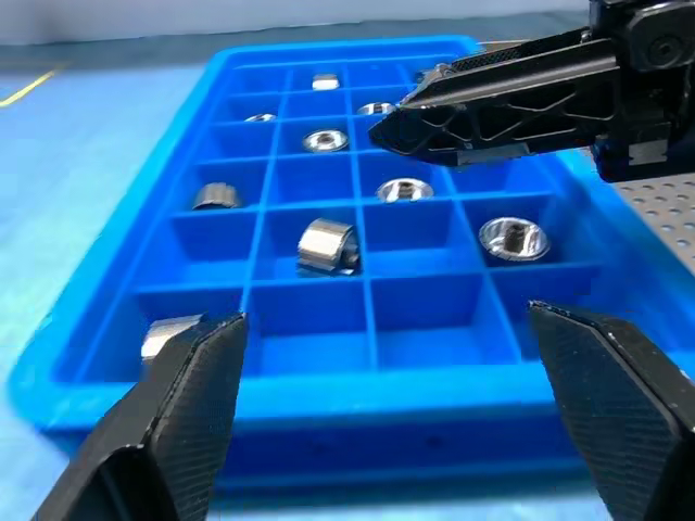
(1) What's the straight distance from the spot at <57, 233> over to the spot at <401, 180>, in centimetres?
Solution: about 24.1 cm
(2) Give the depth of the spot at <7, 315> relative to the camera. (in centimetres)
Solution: about 23.1 cm
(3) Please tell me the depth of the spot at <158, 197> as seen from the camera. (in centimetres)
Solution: about 20.5 cm
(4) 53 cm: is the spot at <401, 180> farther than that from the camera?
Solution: no
